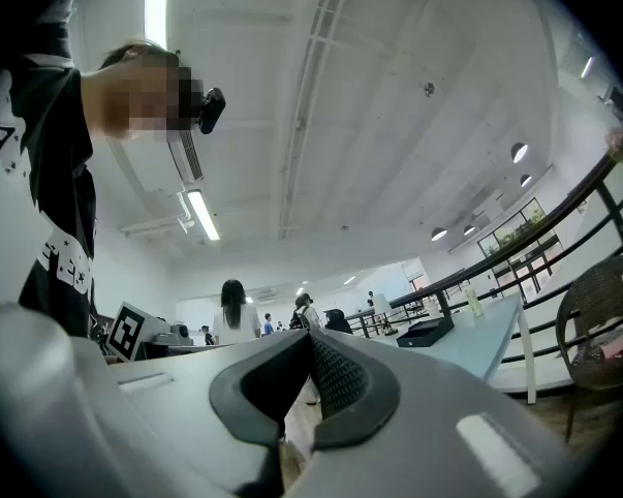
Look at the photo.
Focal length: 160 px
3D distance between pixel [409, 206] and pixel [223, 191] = 17.2 feet.
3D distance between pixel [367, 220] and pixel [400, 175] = 5.6 feet.
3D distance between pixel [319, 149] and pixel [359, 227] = 9.7 feet.
